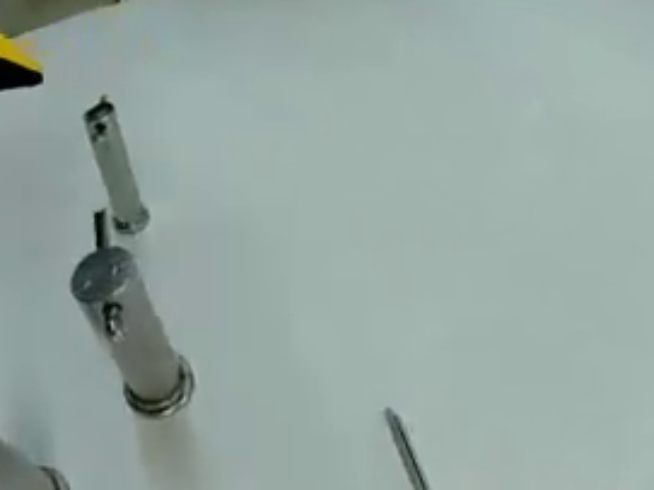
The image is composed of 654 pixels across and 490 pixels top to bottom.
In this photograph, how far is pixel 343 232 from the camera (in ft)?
0.747

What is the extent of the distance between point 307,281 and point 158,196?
3.65 inches

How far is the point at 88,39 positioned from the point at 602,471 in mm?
477

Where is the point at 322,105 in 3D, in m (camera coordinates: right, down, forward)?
(-0.004, -0.086, 0.304)

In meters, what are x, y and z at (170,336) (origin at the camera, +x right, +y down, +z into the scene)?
(-0.061, 0.034, 0.188)

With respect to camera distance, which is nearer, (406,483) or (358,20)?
(406,483)

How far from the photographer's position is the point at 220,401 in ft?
0.557

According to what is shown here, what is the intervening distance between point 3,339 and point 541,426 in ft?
0.722

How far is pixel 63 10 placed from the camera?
2502 mm

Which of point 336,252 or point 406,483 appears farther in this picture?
point 336,252

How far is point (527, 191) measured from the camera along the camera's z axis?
25.5 cm

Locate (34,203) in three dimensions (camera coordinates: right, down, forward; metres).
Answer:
(-0.157, -0.028, 0.244)

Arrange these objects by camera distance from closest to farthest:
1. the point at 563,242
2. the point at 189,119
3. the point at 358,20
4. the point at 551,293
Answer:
the point at 551,293
the point at 563,242
the point at 189,119
the point at 358,20

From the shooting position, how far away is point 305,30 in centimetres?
38.8

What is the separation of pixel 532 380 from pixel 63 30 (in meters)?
0.492

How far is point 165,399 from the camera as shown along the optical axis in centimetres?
16.1

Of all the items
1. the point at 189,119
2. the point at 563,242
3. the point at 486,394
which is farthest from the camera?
the point at 189,119

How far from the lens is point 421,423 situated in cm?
16.5

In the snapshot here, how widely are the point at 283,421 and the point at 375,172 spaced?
14.0 centimetres

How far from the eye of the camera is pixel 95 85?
1.087ft

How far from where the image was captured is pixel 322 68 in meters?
0.339

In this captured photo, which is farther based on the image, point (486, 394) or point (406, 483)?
point (486, 394)

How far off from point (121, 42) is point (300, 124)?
212mm
